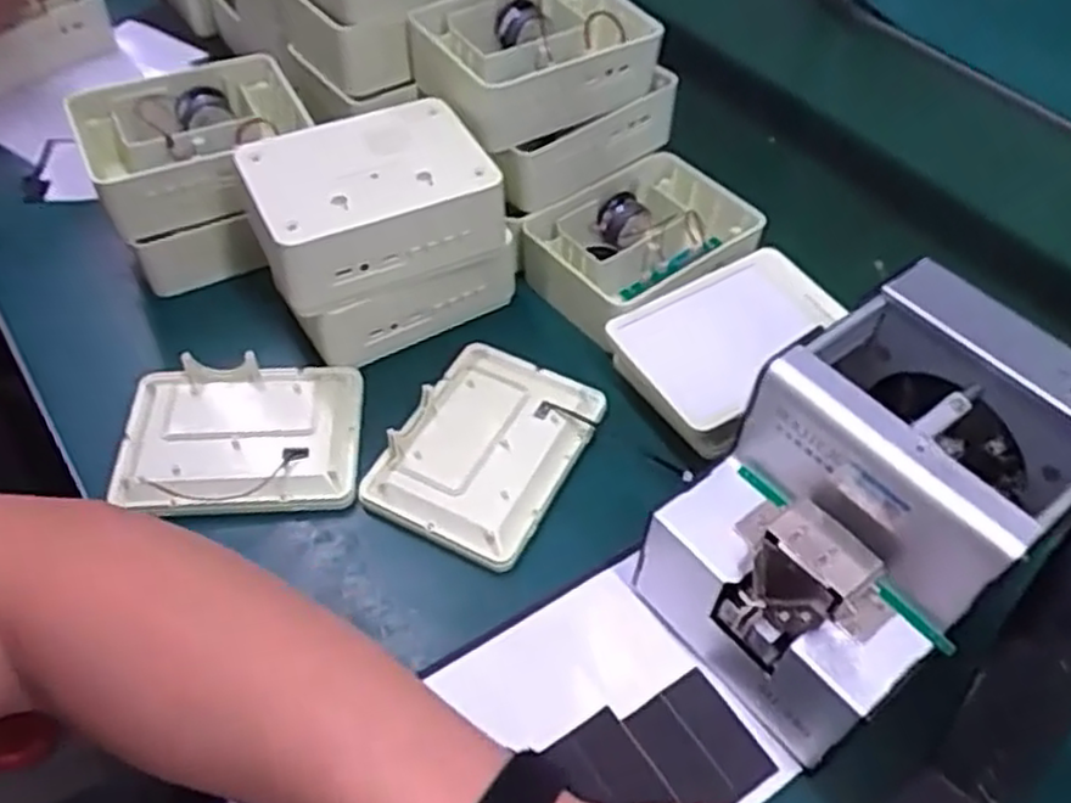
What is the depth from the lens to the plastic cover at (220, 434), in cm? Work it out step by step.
Edge pixels: (123, 434), (360, 432)
Actual size parallel to the image plane: about 14.1 cm
Size in pixels = sqrt((360 - 123)^2 + (434 - 432)^2) = 237 px
Focal length: about 860 px
Distance from the camera = focal length * actual size / size in pixels = 860 * 14.1 / 237 = 51.2 cm
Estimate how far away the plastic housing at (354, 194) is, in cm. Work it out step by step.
Edge pixels: (259, 243), (494, 163)
Actual size parallel to the image plane: about 15.4 cm
Size in pixels = sqrt((494 - 259)^2 + (243 - 163)^2) = 248 px
Distance from the camera = focal length * actual size / size in pixels = 860 * 15.4 / 248 = 53.4 cm
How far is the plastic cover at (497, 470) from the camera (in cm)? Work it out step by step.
Edge pixels: (527, 361), (430, 541)
Actual size parallel to the image plane: about 12.1 cm
Size in pixels = sqrt((527 - 430)^2 + (541 - 361)^2) = 204 px
Distance from the camera = focal length * actual size / size in pixels = 860 * 12.1 / 204 = 51.0 cm
